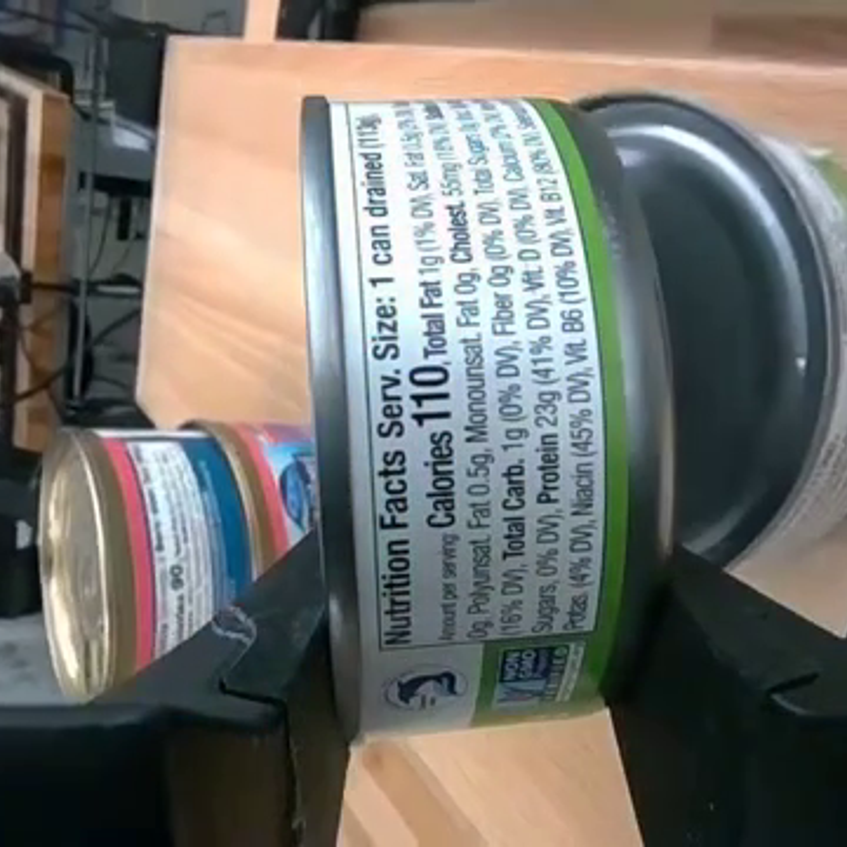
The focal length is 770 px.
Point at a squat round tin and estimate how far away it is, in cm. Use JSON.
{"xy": [490, 351], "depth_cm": 7.3}
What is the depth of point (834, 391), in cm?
10.5
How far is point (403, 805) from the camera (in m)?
0.497
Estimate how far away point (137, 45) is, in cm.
196.2
